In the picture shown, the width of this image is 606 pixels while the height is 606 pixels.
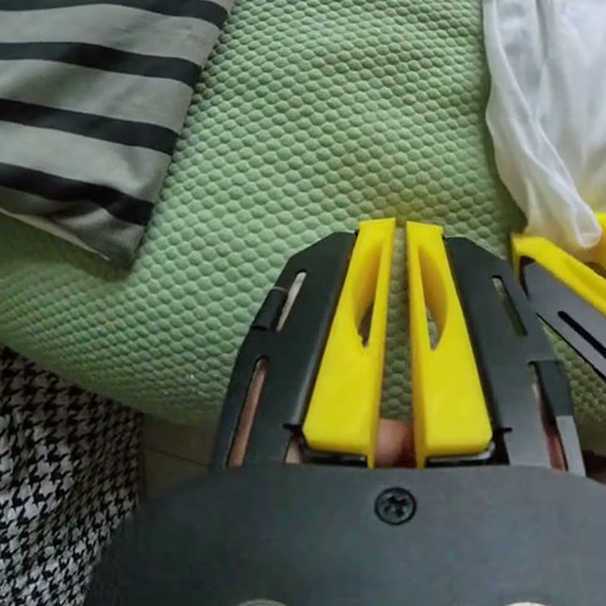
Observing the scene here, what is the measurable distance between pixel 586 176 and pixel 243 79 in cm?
20.2

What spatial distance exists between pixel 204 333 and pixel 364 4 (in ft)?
0.702

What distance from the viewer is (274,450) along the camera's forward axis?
71 mm

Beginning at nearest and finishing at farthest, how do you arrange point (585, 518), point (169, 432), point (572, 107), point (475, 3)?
1. point (585, 518)
2. point (572, 107)
3. point (475, 3)
4. point (169, 432)

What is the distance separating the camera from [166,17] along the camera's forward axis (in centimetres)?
14.7

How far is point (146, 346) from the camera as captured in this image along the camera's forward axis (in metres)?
0.192

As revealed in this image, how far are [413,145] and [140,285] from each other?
0.167 metres

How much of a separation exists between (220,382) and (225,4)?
212 mm

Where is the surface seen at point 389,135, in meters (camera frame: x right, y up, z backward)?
(0.043, 0.089, -0.166)

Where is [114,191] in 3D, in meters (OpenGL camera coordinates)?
(-0.097, 0.051, -0.160)

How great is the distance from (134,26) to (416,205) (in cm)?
19.0

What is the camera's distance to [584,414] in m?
0.163

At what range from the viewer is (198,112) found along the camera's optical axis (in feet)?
0.584

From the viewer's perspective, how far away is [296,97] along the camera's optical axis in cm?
17.0

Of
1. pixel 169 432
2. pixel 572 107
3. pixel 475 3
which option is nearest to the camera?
pixel 572 107

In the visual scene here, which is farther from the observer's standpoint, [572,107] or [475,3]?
[475,3]

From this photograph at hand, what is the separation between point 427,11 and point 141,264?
22.7 centimetres

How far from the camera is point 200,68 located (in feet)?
0.528

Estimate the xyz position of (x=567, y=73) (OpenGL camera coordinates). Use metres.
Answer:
(0.145, 0.130, -0.127)

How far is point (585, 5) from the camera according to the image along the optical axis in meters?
0.121

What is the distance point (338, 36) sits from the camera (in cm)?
16.3

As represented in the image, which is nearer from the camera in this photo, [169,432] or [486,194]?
[486,194]

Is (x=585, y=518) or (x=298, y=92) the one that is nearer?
(x=585, y=518)
